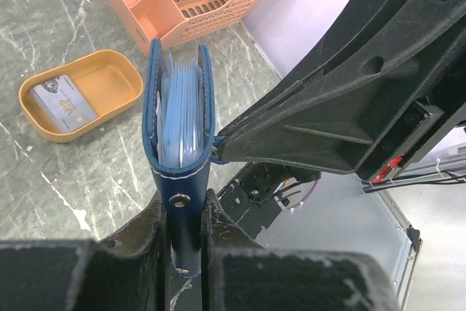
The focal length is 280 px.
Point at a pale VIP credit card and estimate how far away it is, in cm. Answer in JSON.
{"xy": [59, 100], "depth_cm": 43.0}
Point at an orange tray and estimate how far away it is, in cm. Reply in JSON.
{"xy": [103, 74], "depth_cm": 50.0}
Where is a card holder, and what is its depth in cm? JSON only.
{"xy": [182, 181], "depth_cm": 8.7}
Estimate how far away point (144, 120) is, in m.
0.09
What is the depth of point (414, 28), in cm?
11.0
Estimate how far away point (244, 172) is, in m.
0.60
